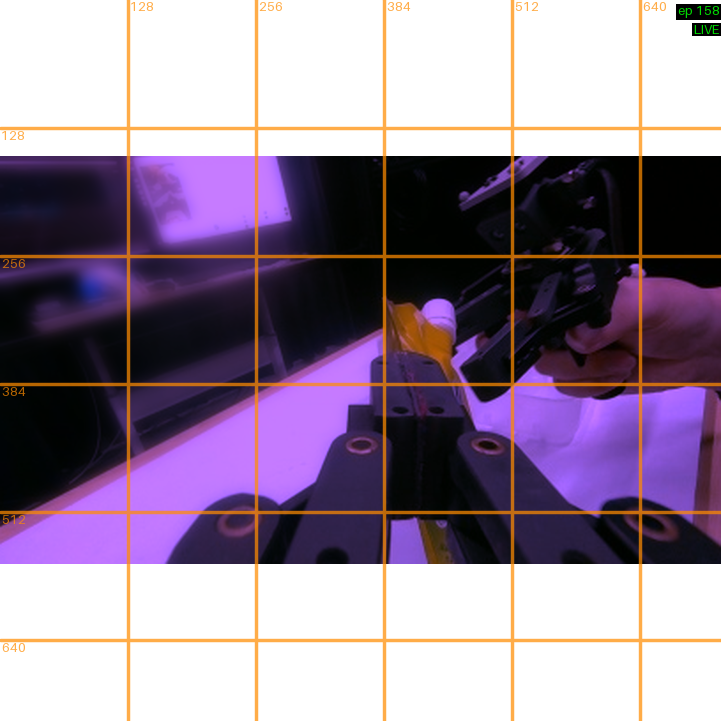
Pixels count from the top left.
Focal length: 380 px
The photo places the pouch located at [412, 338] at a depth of 161 mm.
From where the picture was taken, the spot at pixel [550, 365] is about 252 mm away.
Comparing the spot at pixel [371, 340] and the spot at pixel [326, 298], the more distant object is the spot at pixel [326, 298].
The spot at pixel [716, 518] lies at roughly 263 mm from the camera.
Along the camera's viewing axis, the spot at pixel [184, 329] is 1724 mm out.
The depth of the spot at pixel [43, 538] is 371 mm.
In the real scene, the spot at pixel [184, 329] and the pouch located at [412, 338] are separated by 1764 mm, point to point.
